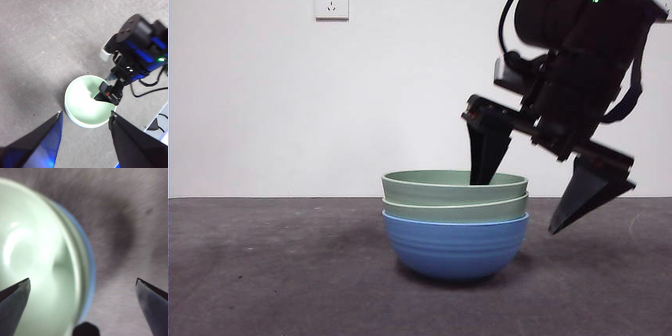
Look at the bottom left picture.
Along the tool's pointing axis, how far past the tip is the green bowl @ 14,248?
0.059 m
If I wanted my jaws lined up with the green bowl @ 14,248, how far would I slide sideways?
Left: 0.081 m
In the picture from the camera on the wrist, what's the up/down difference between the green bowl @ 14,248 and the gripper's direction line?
Up: 0.008 m
